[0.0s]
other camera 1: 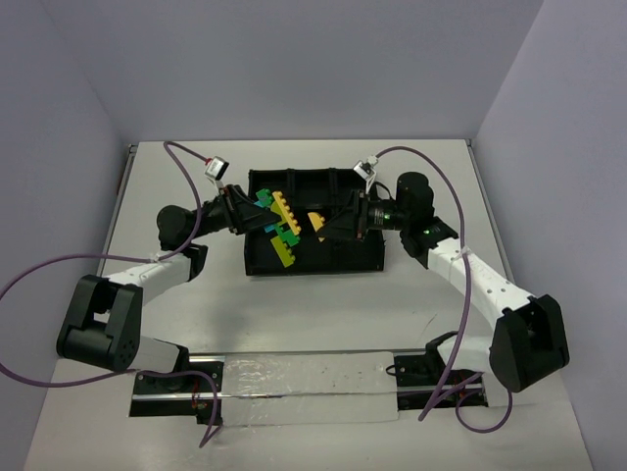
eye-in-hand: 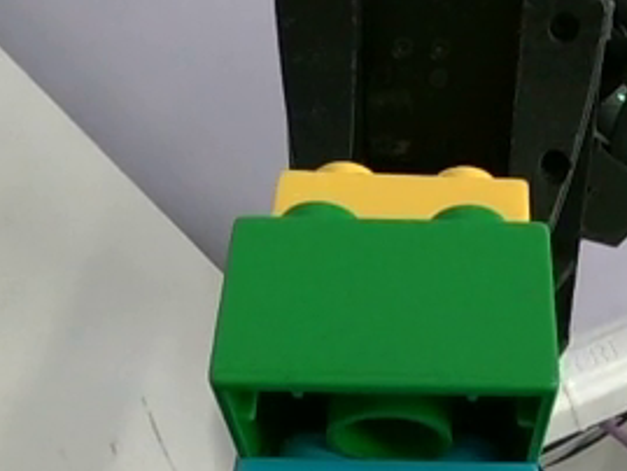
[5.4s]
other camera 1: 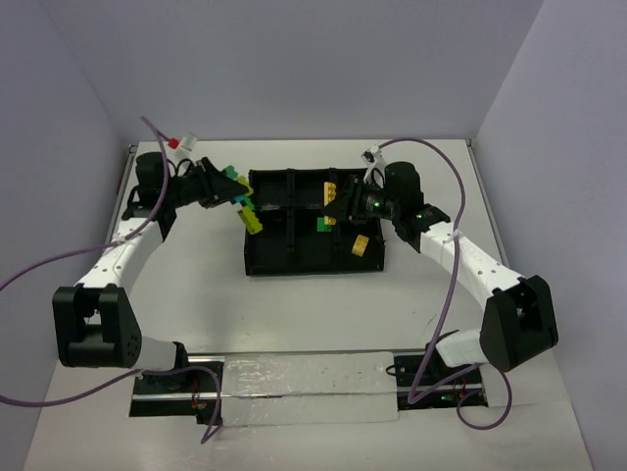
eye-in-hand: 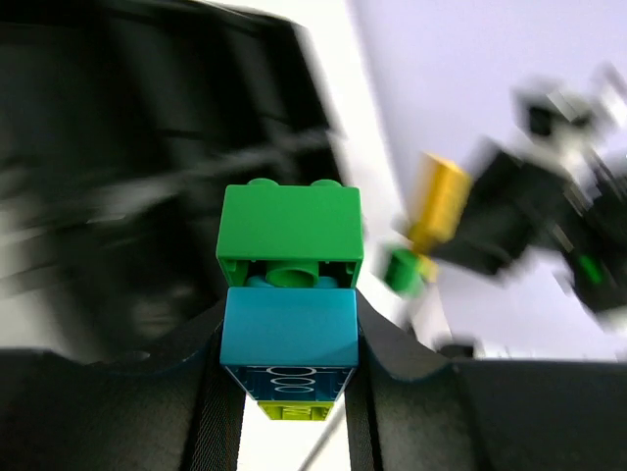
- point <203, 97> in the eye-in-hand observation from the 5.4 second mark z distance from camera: 41.4 cm.
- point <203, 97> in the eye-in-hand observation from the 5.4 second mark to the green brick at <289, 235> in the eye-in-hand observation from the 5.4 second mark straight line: 37.6 cm.
